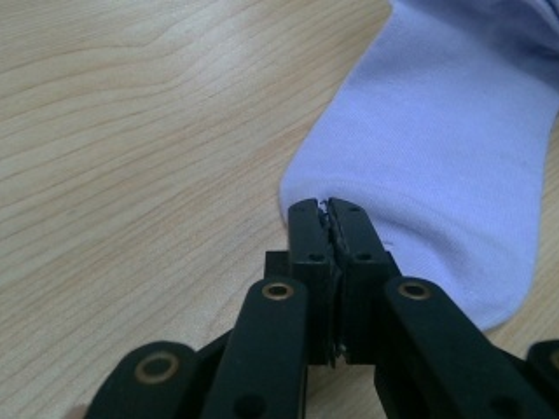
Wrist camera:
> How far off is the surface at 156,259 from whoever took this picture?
11.0 centimetres
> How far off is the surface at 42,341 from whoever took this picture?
9.7 centimetres
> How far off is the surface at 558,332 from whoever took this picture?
10.8 centimetres
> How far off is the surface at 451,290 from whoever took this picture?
9.4 centimetres
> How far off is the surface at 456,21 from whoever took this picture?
16.9 centimetres
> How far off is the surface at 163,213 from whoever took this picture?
11.8 centimetres
